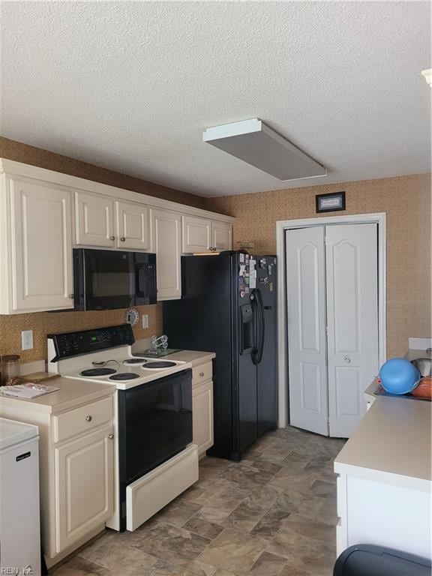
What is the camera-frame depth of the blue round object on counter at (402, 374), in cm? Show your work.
Opposite edges: (378, 376), (420, 376)
Actual span parallel to the image plane ~ 22.4 cm
Span in the image = 420 - 378 = 42 px
Focal length ~ 440 px
Distance = focal length * actual span / span in the image = 440 * 22.4 / 42 = 234.7 cm
